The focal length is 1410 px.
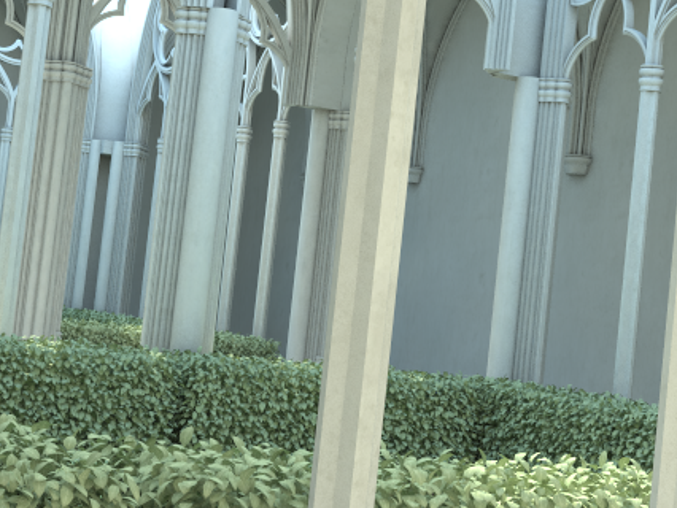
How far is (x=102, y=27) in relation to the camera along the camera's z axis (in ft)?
87.5

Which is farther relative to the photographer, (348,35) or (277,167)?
(277,167)

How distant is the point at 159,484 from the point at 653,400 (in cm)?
1548

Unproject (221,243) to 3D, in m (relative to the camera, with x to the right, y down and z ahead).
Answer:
(-1.09, -0.10, 13.13)

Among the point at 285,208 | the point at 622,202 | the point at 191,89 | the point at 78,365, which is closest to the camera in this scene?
the point at 78,365

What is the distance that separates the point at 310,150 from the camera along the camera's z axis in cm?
1879

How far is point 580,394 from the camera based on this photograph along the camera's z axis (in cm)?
1306

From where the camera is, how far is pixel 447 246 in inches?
939

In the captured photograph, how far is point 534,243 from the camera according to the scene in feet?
48.0

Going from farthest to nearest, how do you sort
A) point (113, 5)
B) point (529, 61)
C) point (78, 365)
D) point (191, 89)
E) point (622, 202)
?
point (113, 5)
point (622, 202)
point (529, 61)
point (191, 89)
point (78, 365)

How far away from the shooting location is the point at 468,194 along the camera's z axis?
77.0 ft

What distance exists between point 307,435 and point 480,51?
12562 millimetres

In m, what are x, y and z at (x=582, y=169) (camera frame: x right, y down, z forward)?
(3.57, -1.25, 20.77)

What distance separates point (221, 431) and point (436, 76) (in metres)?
13.8

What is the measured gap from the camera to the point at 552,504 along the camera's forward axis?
16.2 feet

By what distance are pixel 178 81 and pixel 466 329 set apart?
1116 cm

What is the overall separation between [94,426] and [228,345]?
749 centimetres

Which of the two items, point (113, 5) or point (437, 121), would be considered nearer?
point (437, 121)

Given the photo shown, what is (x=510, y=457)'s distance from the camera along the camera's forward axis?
13061mm

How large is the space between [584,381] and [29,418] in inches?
429

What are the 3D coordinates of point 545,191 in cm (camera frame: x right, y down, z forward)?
(214, -65, 1464)

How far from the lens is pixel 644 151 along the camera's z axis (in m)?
13.4

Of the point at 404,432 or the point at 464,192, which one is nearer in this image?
the point at 404,432
